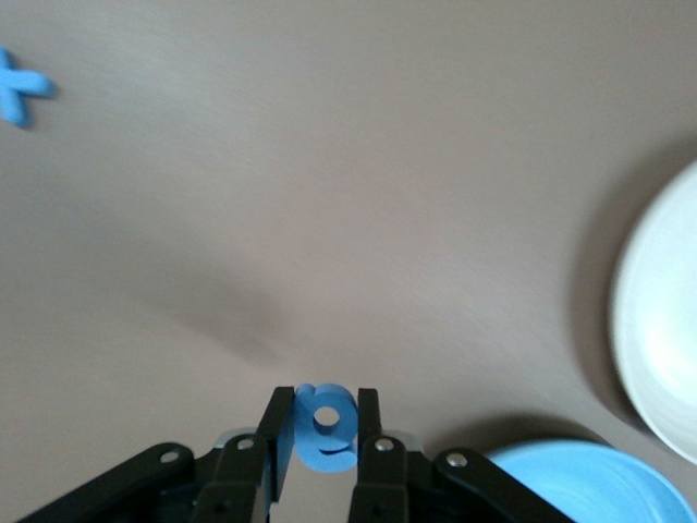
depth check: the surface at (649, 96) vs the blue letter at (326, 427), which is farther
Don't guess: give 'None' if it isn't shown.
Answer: The surface at (649, 96)
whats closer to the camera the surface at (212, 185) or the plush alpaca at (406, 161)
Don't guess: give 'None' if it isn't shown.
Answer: None
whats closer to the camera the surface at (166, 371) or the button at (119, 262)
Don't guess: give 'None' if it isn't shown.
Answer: None
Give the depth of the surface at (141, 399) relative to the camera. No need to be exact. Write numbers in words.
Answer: Two hundred thirty-two millimetres
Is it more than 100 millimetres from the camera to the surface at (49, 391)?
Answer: Yes
